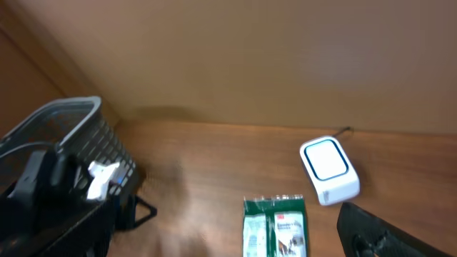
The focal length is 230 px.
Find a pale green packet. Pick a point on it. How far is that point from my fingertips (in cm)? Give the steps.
Where the fingertips would meet: pixel (225, 213), depth: about 9.5 cm
Pale green packet: pixel (275, 225), depth: about 50.0 cm
Ahead = object depth - fingertip depth = 50.0 - 9.5 = 40.5 cm
Right of the fingertips: about 10.6 cm
Down from the fingertips: about 17.8 cm
Total distance = sqrt(ahead^2 + right^2 + down^2) = sqrt(40.5^2 + 10.6^2 + 17.8^2) = 45.5 cm
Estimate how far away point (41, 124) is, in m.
0.685
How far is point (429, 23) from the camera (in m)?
0.387
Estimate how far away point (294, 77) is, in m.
0.566
